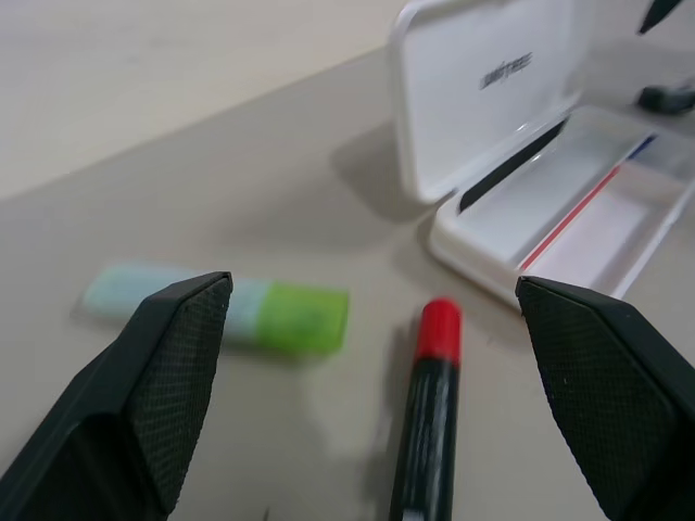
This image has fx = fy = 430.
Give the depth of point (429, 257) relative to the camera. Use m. Around 0.212 m.
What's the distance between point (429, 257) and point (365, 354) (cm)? Close to 6.4 cm.
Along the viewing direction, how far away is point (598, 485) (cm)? Maybe 7.1 cm.
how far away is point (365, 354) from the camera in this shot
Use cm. It's 17.4 cm away.
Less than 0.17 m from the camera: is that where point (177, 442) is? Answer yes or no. yes
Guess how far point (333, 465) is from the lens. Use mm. I'd say 142 mm.
